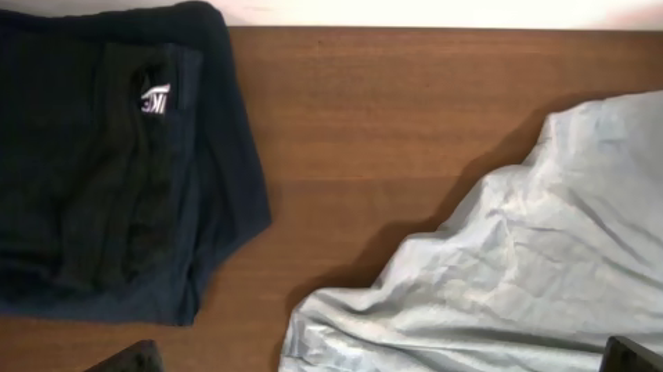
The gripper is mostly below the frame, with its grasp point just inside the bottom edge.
1. The dark navy garment seen at [216, 183], left of the hand or right of it?
left
2. From the tips of the fingers, how far forward along the approach axis is the dark navy garment seen at [216, 183]? Give it in mm. No need to be exact.
269
